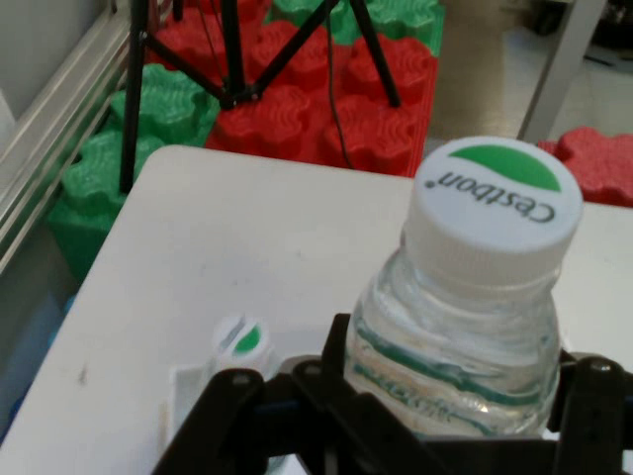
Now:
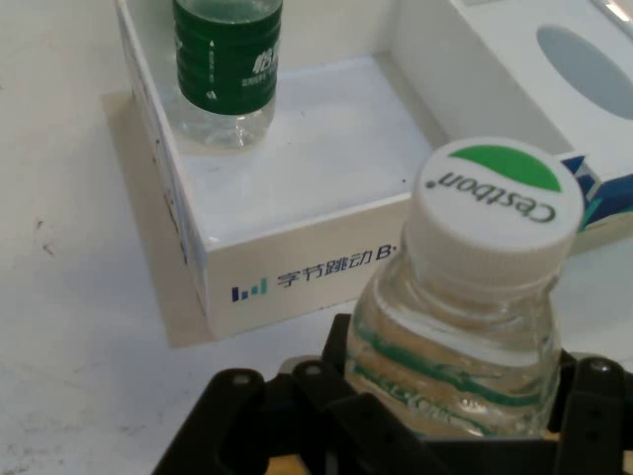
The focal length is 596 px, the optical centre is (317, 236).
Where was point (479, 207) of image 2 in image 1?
moved
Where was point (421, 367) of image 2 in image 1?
moved
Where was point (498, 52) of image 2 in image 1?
out of view
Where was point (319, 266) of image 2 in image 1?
out of view
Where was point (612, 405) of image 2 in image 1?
on the gripper
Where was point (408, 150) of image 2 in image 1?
out of view
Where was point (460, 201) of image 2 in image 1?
moved
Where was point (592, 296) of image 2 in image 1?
out of view
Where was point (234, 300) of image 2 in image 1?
out of view
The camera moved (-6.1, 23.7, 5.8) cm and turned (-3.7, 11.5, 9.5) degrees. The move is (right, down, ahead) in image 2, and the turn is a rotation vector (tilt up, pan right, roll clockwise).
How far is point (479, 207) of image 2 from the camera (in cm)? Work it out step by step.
Same point in image 1: it moved, so can't triangulate
Depth ≈ 13.0 cm
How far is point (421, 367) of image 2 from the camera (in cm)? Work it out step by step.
Same point in image 1: it moved, so can't triangulate
Depth ≈ 14.5 cm
